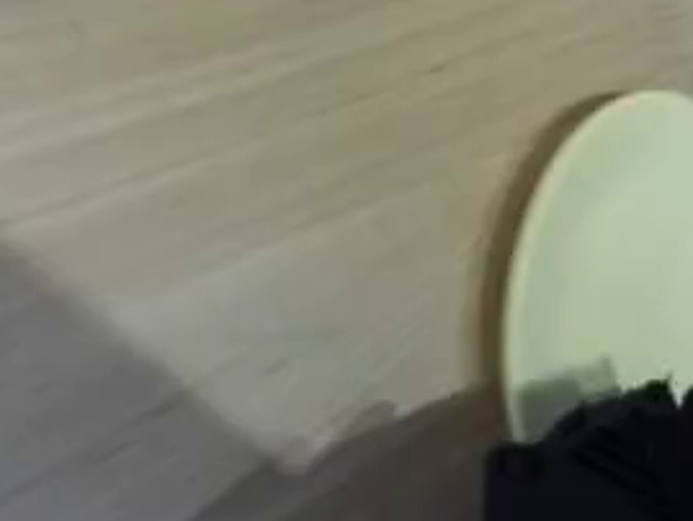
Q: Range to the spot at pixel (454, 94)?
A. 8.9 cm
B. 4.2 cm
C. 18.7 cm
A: C
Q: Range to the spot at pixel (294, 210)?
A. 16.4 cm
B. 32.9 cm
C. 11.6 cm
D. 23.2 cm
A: A
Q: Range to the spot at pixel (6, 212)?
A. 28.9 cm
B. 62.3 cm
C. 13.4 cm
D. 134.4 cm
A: C
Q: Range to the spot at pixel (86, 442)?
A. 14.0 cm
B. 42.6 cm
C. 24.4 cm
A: A
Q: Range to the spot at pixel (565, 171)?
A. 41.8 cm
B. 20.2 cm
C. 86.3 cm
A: B
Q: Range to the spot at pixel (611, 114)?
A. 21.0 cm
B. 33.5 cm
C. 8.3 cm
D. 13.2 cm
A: A
